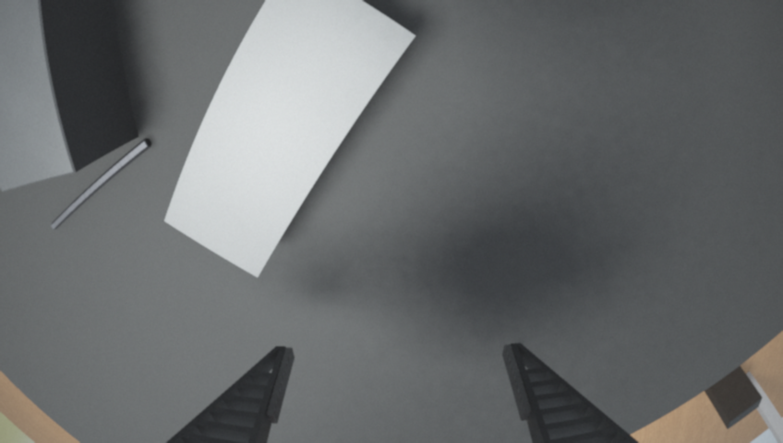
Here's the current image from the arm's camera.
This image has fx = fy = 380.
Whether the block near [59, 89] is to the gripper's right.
no
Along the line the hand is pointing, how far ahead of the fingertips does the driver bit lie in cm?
2
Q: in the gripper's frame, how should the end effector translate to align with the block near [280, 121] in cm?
3 to the left, 8 up
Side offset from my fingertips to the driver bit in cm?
11 to the left
